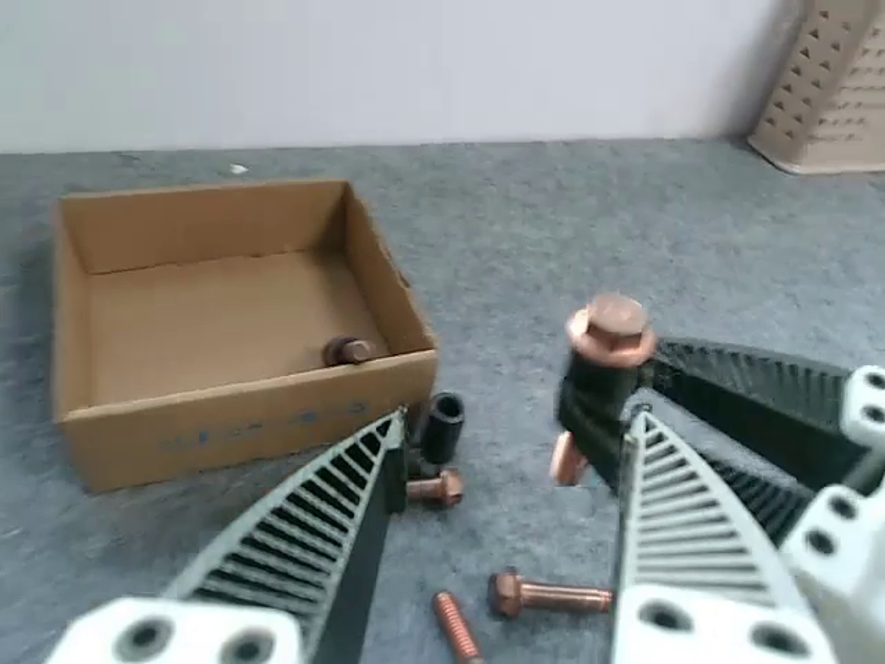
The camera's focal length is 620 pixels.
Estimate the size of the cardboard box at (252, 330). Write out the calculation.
True size ≈ 15.5 cm
Edge pixels: (56, 345), (421, 319)
Size in the image = √((421 − 56)² + (345 − 319)²) = 366 px
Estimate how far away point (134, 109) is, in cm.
42.7
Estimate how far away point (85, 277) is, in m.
0.340
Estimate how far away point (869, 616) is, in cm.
10.7
